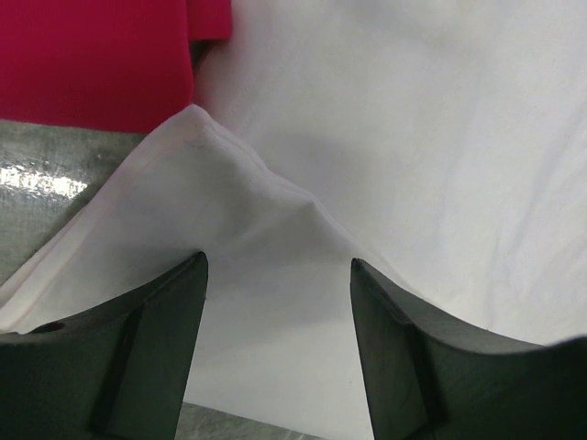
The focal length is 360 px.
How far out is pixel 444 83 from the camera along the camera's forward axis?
161 mm

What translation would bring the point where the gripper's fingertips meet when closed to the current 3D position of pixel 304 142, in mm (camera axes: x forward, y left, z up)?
(1, -11, 51)

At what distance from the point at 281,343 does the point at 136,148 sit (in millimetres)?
125

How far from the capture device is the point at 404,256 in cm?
19.9

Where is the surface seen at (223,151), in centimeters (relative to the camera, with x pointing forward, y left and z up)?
(13.2, 2.5, 2.6)

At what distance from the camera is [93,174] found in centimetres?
12.8

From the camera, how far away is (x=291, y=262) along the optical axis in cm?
17.4

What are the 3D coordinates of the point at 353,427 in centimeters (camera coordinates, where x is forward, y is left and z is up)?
(25.5, -4.4, -14.7)

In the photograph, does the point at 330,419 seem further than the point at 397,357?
Yes

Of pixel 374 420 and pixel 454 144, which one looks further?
pixel 454 144

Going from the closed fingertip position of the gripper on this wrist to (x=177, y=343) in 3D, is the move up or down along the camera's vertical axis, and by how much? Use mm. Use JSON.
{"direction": "down", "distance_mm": 20}

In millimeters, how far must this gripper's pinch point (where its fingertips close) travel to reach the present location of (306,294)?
44

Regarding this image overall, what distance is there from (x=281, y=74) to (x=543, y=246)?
0.709ft

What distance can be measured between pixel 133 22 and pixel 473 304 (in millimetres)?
246

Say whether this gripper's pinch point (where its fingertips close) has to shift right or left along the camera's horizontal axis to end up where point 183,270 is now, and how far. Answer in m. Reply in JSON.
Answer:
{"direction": "left", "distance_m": 0.032}

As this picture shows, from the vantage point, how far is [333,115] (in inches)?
5.89

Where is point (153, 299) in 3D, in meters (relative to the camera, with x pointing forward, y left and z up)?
(0.096, 0.037, -0.021)

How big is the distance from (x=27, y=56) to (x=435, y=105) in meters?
0.152

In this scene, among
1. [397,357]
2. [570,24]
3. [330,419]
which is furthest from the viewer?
[330,419]

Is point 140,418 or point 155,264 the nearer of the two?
point 140,418

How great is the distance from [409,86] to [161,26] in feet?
0.350

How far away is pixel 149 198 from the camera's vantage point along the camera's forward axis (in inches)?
5.25

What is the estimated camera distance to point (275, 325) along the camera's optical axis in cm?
18.8

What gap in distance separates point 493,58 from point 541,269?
0.534 ft

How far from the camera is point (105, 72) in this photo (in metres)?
0.093

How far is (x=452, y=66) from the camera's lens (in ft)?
0.522

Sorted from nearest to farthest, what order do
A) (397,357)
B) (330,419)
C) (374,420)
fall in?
(397,357) → (374,420) → (330,419)
